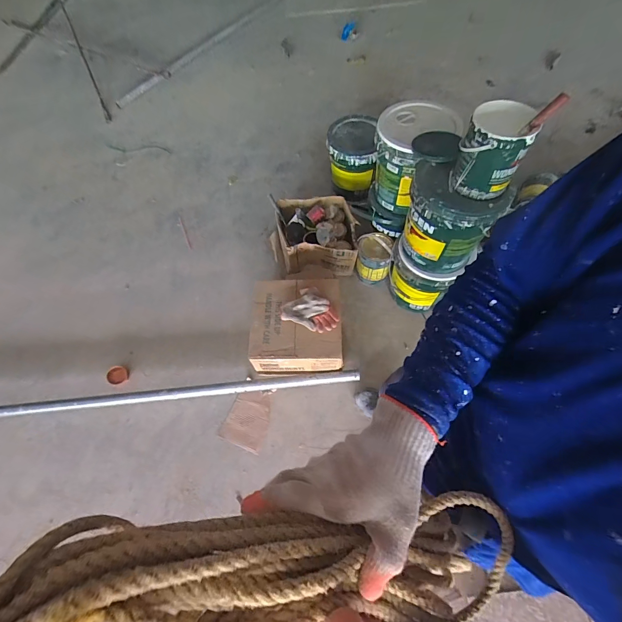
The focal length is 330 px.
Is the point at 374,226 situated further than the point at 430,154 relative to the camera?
Yes

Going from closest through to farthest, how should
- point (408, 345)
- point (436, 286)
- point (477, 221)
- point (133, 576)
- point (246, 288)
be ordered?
point (133, 576)
point (477, 221)
point (436, 286)
point (408, 345)
point (246, 288)

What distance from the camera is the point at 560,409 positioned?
0.829 ft

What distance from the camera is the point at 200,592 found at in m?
0.224

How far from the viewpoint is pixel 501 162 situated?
89.1 cm

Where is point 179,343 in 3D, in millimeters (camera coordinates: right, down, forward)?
(-637, 159, 1613)

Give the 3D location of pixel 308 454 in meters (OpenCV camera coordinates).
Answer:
(-0.011, 0.585, 1.358)

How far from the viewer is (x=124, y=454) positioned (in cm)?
140.8

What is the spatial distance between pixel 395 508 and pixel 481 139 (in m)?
0.918

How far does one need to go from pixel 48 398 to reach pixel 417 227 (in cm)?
170.2

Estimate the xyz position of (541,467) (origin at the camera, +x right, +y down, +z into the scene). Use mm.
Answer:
(190, 129, 275)

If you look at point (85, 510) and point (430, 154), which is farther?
point (85, 510)

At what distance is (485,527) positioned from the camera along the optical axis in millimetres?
416

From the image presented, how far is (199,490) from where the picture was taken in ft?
4.321

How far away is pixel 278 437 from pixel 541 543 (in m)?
1.188

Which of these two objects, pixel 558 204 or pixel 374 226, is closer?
pixel 558 204

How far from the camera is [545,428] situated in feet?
0.884

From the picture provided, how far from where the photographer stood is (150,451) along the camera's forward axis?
1.373m

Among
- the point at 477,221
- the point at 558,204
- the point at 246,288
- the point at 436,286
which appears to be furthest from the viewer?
the point at 246,288

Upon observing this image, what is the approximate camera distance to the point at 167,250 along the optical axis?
1.880 metres

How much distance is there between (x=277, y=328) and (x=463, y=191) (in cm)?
80.3

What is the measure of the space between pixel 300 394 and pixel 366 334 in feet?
1.366

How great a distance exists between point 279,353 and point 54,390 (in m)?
1.066
